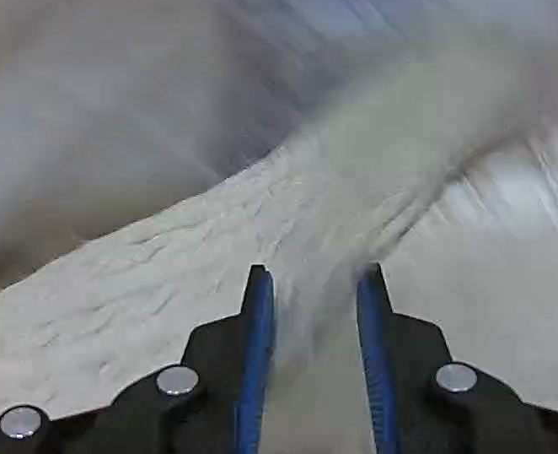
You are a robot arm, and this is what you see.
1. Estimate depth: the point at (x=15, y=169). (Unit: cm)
about 27.5 centimeters
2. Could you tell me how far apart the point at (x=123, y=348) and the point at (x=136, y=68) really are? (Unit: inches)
about 5.8 inches
